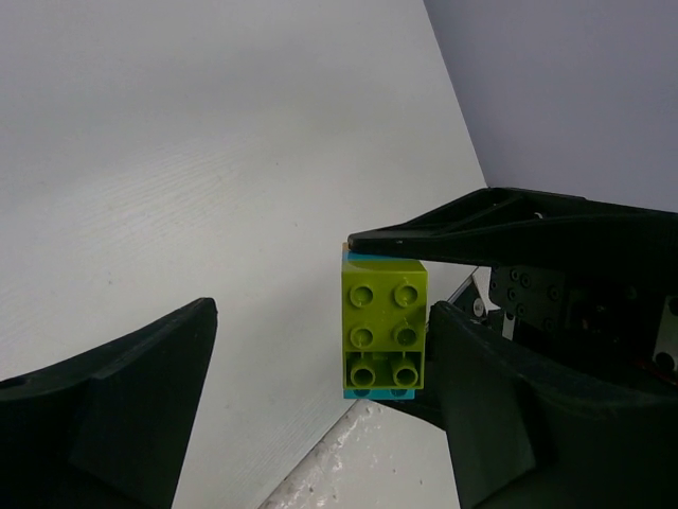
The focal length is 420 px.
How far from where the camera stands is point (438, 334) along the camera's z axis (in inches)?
5.25

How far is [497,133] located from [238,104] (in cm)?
47.7

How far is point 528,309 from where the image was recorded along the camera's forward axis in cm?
18.9

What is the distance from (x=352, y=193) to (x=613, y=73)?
40.6cm

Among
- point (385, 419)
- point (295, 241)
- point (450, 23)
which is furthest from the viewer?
point (450, 23)

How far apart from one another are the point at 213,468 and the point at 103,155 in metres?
0.290

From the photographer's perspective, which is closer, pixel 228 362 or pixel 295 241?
pixel 228 362

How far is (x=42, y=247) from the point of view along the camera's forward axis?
0.304 metres

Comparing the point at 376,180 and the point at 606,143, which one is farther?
the point at 606,143

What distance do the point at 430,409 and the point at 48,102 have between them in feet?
1.135

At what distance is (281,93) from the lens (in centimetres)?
45.1

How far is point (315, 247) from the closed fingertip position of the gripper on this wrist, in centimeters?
32.1

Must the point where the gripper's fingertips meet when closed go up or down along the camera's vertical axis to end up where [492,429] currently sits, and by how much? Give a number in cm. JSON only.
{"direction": "down", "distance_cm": 1.9}

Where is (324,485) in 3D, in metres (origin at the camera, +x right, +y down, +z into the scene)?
(-0.011, 0.248, 0.455)

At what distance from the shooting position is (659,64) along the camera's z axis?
52.8 cm

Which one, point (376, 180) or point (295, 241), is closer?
point (295, 241)

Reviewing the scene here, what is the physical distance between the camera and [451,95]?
66.7 centimetres

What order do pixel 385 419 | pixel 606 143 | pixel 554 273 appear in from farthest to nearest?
pixel 606 143 → pixel 385 419 → pixel 554 273

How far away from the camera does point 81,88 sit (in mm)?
326

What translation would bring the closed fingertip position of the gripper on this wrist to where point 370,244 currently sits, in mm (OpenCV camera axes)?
(20, -24, 24)

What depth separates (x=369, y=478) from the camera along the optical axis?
0.498 metres

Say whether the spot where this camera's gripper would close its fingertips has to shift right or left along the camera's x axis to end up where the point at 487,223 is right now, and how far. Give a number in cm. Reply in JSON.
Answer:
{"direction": "right", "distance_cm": 7.1}

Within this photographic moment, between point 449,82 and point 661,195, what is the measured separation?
1.170ft

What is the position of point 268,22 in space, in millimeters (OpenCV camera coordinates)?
(-72, -259, 446)

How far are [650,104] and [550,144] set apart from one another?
0.447 ft

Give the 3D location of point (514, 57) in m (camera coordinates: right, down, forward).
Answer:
(0.276, -0.312, 0.630)

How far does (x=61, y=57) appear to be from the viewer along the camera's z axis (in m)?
0.319
